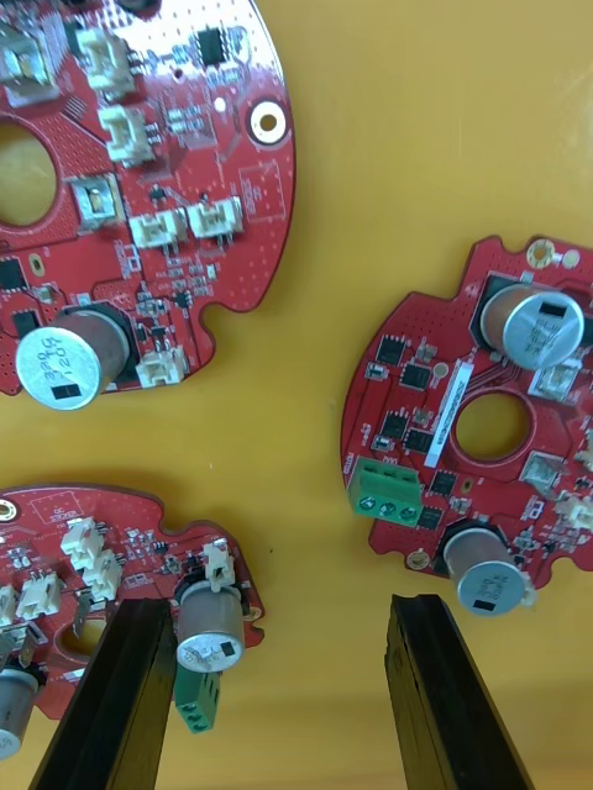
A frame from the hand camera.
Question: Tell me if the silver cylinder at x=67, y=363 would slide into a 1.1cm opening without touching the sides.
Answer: No

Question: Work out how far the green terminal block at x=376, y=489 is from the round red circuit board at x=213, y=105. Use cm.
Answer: Best guess: 8.6cm.

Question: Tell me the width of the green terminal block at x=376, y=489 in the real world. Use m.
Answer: It measures about 0.018m.

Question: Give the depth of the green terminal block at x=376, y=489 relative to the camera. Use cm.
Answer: 11.4cm or so.

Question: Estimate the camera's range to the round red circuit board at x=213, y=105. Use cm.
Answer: I'd estimate 8.5cm.

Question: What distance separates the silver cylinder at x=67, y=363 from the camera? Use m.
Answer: It's roughly 0.086m from the lens.

